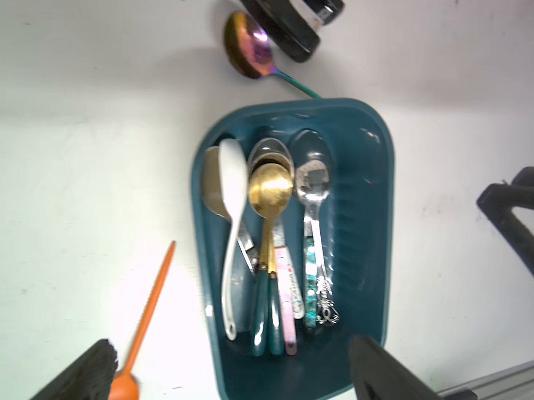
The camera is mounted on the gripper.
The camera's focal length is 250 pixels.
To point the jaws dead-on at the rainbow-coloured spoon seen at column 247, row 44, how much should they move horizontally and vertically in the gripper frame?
You'd go 0.9 centimetres right and 11.1 centimetres up.
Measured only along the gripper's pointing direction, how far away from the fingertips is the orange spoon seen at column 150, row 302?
Looks like 10.9 centimetres.
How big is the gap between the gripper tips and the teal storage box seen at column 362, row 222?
The gap is 19.0 centimetres.
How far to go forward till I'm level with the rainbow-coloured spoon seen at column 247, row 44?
Something like 17.3 centimetres.
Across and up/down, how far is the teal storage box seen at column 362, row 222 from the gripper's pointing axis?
You'd move 12.1 centimetres right and 2.7 centimetres down.
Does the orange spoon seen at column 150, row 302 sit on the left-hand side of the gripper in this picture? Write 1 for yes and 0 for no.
1
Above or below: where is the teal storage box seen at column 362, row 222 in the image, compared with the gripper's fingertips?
The teal storage box seen at column 362, row 222 appears above the gripper's fingertips in the image.
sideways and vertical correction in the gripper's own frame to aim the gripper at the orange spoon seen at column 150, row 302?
You'd move 8.1 centimetres left and 8.9 centimetres down.
